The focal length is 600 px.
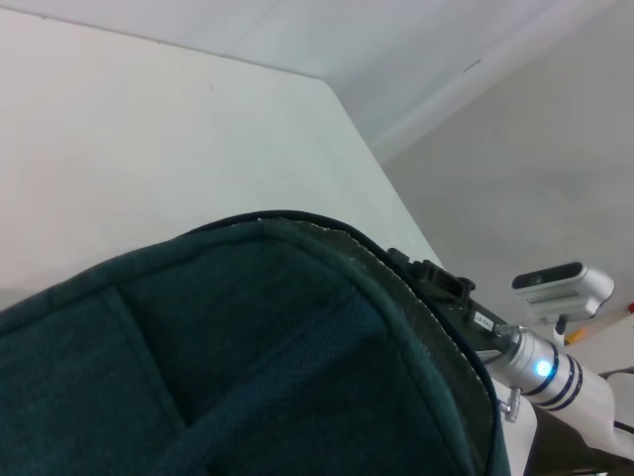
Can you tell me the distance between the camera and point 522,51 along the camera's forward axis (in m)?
1.317

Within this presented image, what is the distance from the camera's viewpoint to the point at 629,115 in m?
1.382

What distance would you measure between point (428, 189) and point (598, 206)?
410 mm

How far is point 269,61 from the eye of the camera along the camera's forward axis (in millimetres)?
738

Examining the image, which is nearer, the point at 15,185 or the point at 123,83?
the point at 15,185

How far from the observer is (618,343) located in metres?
1.626

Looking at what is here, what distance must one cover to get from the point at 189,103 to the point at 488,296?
1.252 m

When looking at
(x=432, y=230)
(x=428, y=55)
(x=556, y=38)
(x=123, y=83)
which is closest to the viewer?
(x=123, y=83)

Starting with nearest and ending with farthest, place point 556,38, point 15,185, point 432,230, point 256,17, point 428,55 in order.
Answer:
point 15,185
point 256,17
point 428,55
point 556,38
point 432,230

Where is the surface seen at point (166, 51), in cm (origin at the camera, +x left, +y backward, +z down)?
(13.8, -58.6, -18.3)

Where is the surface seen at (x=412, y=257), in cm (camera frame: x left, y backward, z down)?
(-13.8, -81.6, 2.2)

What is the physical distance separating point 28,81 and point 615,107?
1328 millimetres

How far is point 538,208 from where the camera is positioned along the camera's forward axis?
1521mm

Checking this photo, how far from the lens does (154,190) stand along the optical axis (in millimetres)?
467

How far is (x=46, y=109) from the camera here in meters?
0.420

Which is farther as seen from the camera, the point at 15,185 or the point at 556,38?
the point at 556,38

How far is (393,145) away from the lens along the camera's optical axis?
4.953 ft

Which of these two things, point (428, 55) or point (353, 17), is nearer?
point (353, 17)

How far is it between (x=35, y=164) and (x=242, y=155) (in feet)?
0.794

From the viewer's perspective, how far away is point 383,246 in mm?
762

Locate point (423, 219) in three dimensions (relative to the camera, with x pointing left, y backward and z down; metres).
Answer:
(-0.309, -1.650, -0.058)

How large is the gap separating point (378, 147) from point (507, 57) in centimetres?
34.0

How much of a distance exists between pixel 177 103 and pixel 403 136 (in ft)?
3.257
